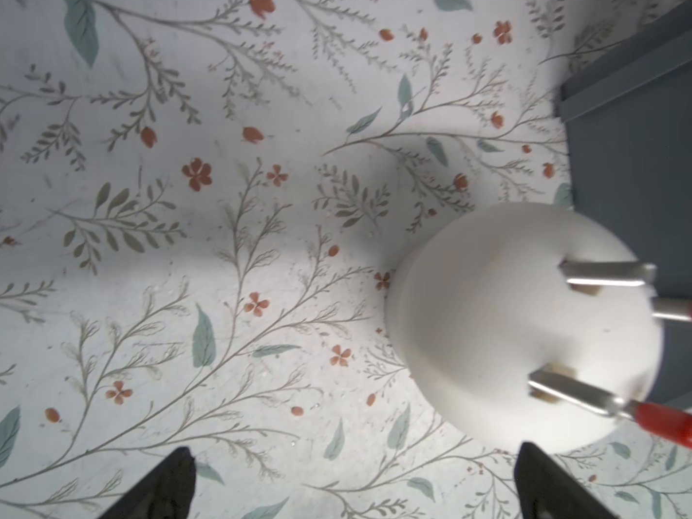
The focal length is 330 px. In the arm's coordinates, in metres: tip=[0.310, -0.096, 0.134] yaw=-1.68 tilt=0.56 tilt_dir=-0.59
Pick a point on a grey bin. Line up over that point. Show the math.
Grey bin: pixel (682, 112)
Where the gripper would land: (298, 363)
Offset right in the image ≈ 0.207 m
Offset up in the image ≈ 0.140 m
Image right, in the arm's axes = (cos(yaw), sin(yaw)) = (cos(-1.68), sin(-1.68)) = (-0.109, -0.994)
Image up, in the arm's axes = (-sin(yaw), cos(yaw)) = (0.994, -0.109)
Move = offset right * image right + offset up * image up = 0.207 * (-0.109, -0.994) + 0.140 * (0.994, -0.109) = (0.117, -0.221) m
Target = tip + move = (0.310, -0.096) + (0.117, -0.221) = (0.427, -0.317) m
Length of the move = sqrt(0.117^2 + (-0.221)^2) = 0.250 m
Already lined up (within 0.02 m)? 0.250 >= 0.02, so no
